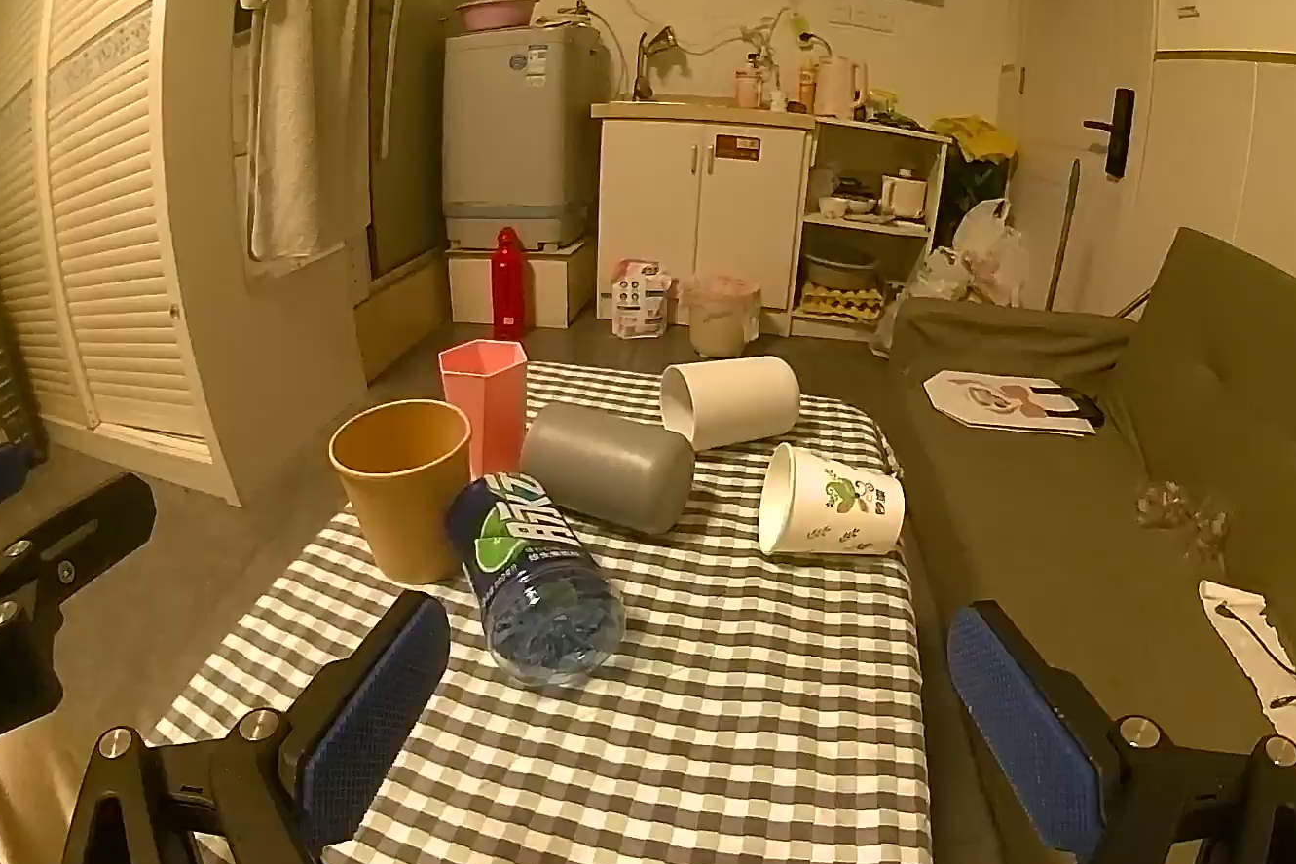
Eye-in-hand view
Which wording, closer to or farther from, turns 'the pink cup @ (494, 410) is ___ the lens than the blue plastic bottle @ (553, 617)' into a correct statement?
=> farther from
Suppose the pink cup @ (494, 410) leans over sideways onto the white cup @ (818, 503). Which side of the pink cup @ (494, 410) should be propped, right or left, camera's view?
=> right
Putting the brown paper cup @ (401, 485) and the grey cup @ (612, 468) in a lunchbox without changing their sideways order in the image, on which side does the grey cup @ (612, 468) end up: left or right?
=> right
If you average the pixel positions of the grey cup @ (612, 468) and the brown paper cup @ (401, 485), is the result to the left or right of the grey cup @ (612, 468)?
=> left
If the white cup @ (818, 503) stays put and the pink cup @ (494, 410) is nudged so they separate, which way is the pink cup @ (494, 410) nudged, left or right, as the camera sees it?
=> left
